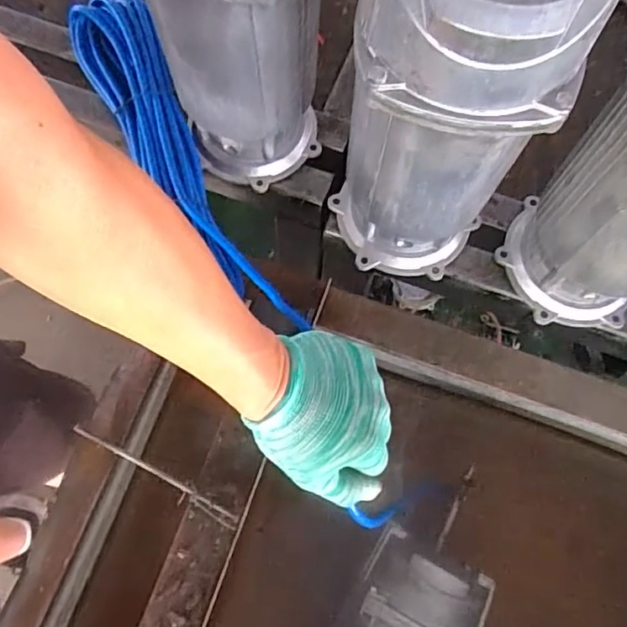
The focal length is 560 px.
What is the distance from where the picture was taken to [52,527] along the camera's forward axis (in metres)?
0.46

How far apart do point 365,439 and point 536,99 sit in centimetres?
24.6

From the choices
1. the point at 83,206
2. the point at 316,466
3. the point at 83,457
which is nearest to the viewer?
the point at 83,206

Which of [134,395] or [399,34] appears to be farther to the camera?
[134,395]

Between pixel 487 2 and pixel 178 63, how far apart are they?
242 millimetres

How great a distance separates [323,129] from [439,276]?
0.641ft

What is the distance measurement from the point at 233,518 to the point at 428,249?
282 mm

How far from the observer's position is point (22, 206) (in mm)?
230

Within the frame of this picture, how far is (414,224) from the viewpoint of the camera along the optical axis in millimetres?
427

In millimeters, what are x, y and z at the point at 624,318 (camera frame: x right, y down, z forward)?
(283, 4, 502)

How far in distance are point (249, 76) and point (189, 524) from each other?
34.8cm

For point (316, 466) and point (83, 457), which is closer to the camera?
point (316, 466)

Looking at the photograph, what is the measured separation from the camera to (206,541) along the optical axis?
0.45 m

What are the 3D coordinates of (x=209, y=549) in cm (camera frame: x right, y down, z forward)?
(-8.1, 18.4, 45.0)

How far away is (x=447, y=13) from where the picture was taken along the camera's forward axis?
0.822 feet

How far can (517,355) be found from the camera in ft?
1.62

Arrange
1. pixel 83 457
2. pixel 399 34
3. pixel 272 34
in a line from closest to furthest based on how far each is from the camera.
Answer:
pixel 399 34, pixel 272 34, pixel 83 457

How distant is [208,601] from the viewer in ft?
1.45

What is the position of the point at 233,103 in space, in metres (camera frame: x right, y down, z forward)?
(-0.061, -0.162, 0.423)

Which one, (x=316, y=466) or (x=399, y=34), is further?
(x=316, y=466)

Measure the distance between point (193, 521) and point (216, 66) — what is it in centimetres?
34.9

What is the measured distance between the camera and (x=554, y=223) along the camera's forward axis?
0.43 meters

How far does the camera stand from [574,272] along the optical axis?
43.7cm
